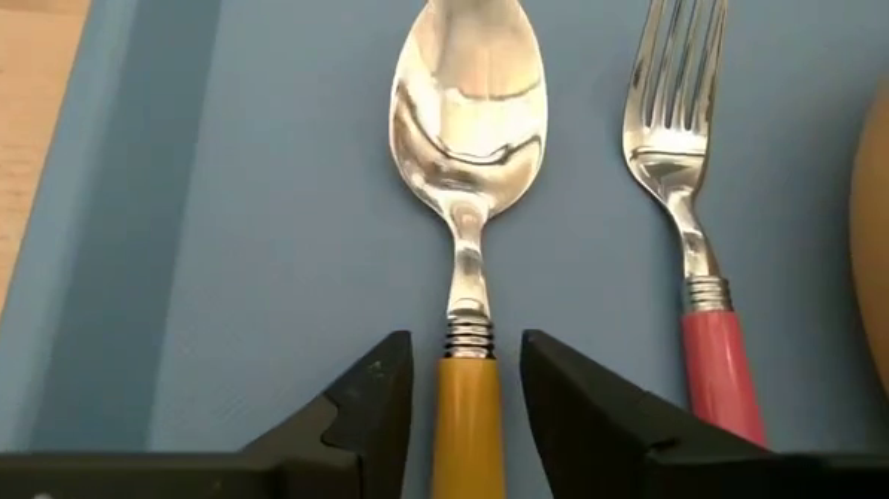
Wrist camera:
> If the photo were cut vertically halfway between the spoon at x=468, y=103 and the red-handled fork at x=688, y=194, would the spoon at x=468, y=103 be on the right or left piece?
left
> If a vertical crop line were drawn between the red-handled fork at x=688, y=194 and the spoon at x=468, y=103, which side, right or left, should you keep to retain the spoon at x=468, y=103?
left
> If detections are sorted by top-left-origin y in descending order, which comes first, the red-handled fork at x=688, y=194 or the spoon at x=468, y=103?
the red-handled fork
